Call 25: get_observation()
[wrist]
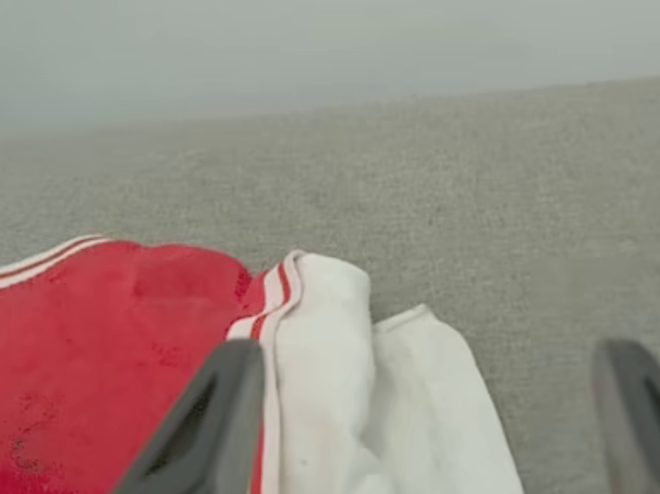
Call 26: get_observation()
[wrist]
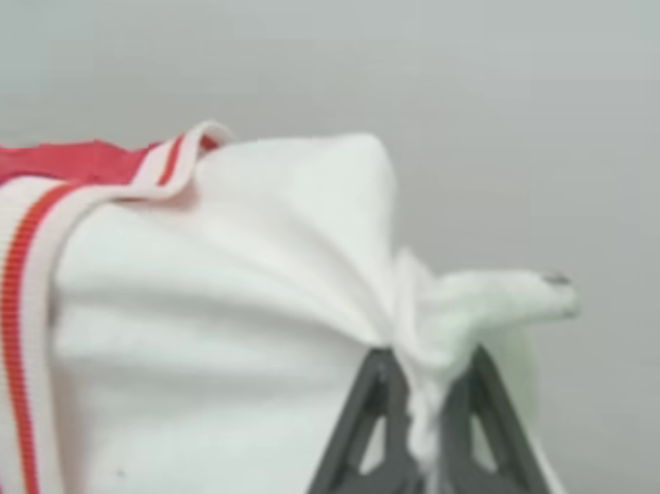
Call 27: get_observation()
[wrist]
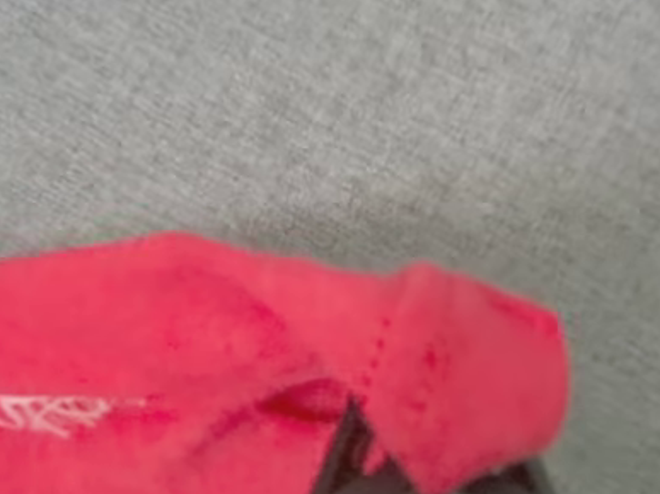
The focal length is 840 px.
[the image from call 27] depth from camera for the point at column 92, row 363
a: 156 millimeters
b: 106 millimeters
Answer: a
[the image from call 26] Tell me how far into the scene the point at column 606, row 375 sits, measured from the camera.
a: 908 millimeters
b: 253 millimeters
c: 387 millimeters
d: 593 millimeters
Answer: d
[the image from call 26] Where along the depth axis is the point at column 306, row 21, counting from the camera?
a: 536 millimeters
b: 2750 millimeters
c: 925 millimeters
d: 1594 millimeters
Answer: a
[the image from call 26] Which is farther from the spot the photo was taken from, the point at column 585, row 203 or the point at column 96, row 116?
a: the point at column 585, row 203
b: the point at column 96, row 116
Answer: b
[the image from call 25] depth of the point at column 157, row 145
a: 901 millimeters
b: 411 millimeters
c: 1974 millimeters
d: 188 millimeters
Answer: b
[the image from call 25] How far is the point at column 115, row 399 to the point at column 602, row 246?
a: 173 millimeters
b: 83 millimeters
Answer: a
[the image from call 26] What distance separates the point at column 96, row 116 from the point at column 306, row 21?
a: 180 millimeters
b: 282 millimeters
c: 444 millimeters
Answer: a
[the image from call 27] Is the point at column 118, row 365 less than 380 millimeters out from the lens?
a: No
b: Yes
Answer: b
